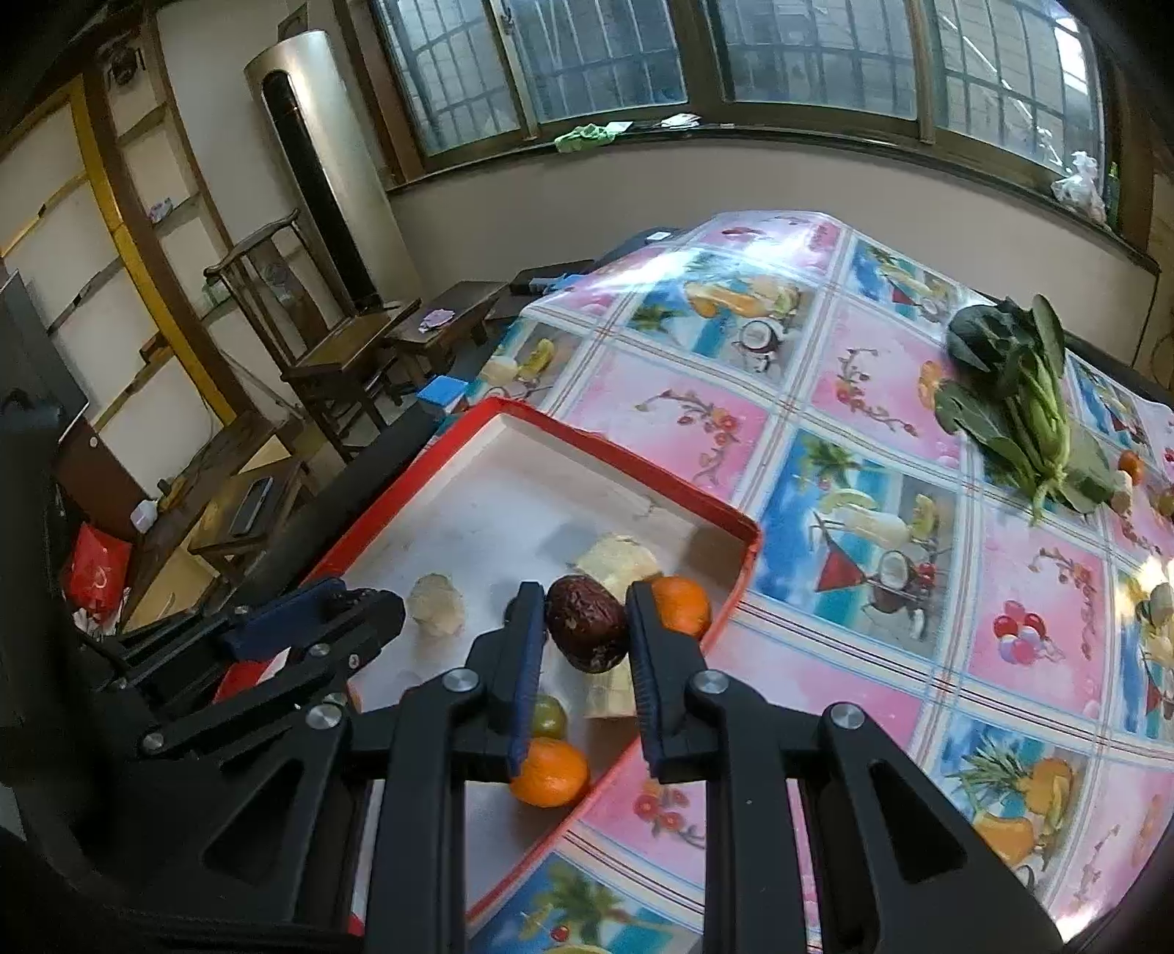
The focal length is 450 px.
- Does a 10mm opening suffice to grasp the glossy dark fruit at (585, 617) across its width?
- Nope
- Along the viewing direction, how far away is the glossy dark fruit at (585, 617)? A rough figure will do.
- Roughly 11cm
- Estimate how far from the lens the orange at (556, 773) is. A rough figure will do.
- Roughly 14cm
